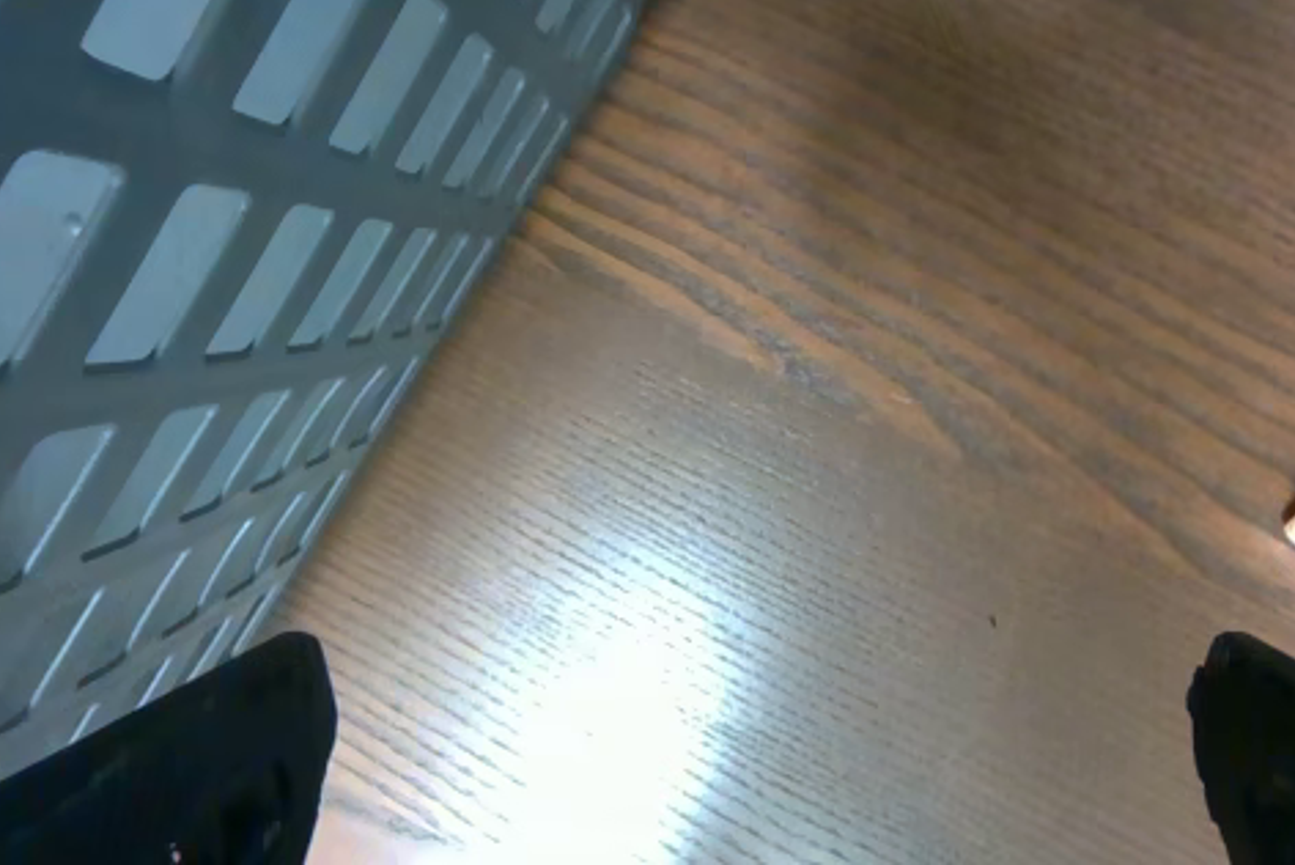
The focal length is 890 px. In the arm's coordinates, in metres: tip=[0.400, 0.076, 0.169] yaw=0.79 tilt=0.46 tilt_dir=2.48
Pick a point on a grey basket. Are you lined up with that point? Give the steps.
Grey basket: pixel (237, 81)
Where the gripper would land: (784, 480)
Error right in the picture ≈ -0.062 m
Error up in the picture ≈ 0.068 m
Picture right, in the arm's axes = (cos(yaw), sin(yaw)) = (cos(0.79), sin(0.79)) = (0.704, 0.710)
Picture up, in the arm's axes = (-sin(yaw), cos(yaw)) = (-0.710, 0.704)
Move = error right · picture right + error up · picture up = -0.062 · (0.704, 0.710) + 0.068 · (-0.710, 0.704) = (-0.092, 0.004) m
Target = tip + move = (0.400, 0.076) + (-0.092, 0.004) = (0.308, 0.080) m
Length of the move = √((-0.092)² + 0.004²) = 0.092 m
Lined up (within 0.02 m)? 0.092 ≥ 0.02, so no
